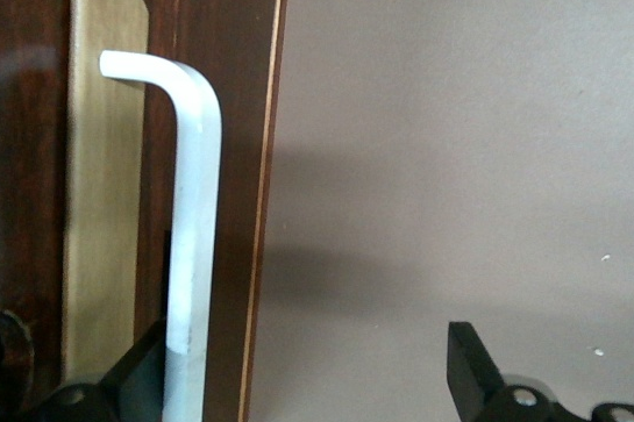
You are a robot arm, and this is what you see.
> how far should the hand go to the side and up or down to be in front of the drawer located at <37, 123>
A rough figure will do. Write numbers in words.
left by six centimetres, up by eight centimetres
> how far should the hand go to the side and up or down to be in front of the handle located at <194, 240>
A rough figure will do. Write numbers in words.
left by three centimetres, up by five centimetres
